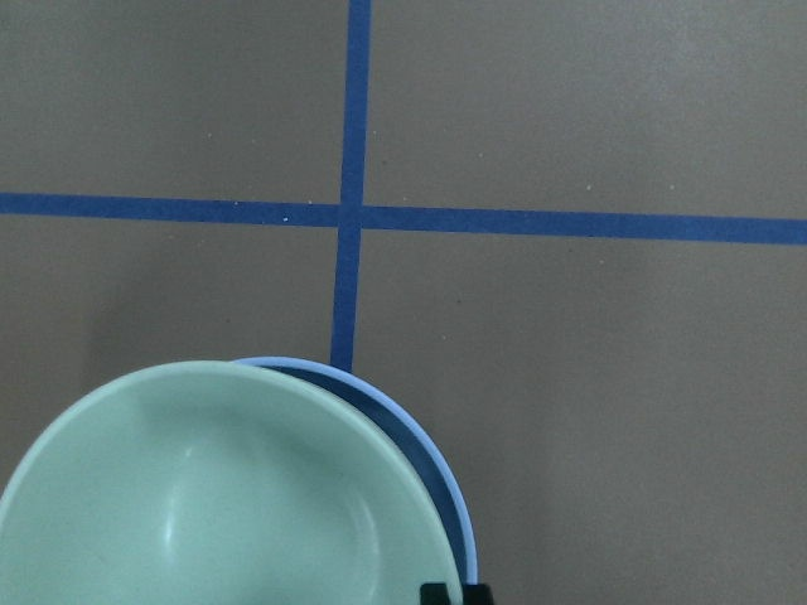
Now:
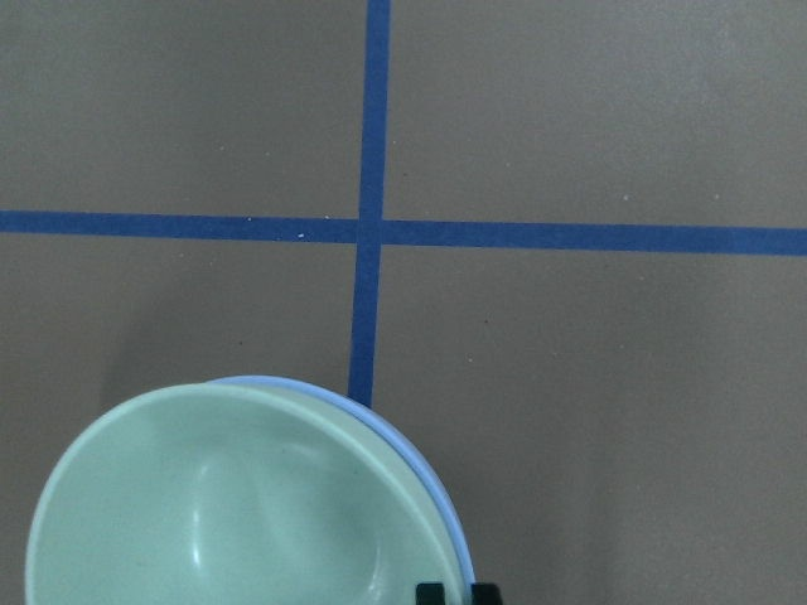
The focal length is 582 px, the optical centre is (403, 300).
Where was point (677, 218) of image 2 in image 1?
[635, 207]
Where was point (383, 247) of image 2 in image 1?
[364, 231]
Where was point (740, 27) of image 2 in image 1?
[697, 29]
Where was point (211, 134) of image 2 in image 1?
[198, 121]
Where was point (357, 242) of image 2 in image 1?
[338, 226]
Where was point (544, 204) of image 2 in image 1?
[513, 193]
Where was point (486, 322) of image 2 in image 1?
[458, 302]
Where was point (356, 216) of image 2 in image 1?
[338, 201]
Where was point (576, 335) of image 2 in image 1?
[542, 315]
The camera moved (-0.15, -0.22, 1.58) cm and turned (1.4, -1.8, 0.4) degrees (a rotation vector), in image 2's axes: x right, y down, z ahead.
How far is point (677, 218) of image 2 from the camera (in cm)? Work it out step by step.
Match in image 1: (635, 207)
Lens distortion: small
Without the rotation = (635, 207) rotated by (-1.4, 1.8, -0.4) degrees = (655, 219)
Shift in x = 655 - 677 = -22 px
Pixels from centre = 655 - 403 = 252 px
Depth = (focal length × move right - pixels from centre × move ahead) / shift = (582 × (-0.15) - 252 × 1.58) / (-22) = (-87.3 - 398.16) / (-22) = -485.46 / (-22) = 22.1 cm
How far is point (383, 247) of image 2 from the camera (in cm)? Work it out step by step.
Match in image 1: (364, 231)
Lens distortion: small
Without the rotation = (364, 231) rotated by (-1.4, 1.8, -0.4) degrees = (382, 246)
Shift in x = 382 - 383 = -1 px, too small to triangulate
Depth ≈ 23.7 cm
